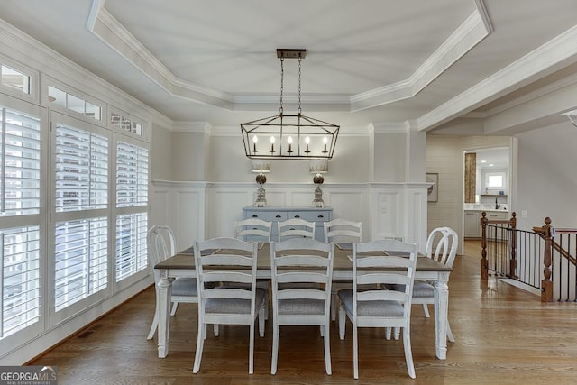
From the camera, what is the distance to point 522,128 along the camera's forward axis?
16.7 feet

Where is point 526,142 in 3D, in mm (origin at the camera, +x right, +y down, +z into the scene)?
(4073, -847, 5547)

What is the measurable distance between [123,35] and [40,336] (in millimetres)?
2597

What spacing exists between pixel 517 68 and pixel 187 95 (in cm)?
359

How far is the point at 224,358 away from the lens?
2.69 m

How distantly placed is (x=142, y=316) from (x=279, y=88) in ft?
10.6

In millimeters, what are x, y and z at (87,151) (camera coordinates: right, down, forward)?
(-2002, -412, 3227)

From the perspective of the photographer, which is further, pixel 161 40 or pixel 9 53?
pixel 161 40

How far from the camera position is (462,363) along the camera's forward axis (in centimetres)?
263

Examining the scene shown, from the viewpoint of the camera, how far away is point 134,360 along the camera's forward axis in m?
2.65

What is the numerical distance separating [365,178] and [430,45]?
2.96 meters

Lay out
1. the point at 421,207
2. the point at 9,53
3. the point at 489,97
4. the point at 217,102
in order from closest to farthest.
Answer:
the point at 9,53 → the point at 489,97 → the point at 217,102 → the point at 421,207

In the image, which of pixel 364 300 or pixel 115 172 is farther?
pixel 115 172

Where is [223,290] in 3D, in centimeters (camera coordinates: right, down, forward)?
(-50, 75, 249)

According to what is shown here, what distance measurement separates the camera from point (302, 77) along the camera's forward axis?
3.92 m

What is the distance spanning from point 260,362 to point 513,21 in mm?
3164

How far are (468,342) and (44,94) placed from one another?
4.30 metres

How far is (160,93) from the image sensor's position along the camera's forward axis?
390cm

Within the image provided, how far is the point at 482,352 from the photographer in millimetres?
2818

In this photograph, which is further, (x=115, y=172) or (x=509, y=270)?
(x=509, y=270)

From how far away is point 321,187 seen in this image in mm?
5695

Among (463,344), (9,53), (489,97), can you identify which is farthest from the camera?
(489,97)

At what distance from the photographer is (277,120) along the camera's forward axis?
17.0 ft
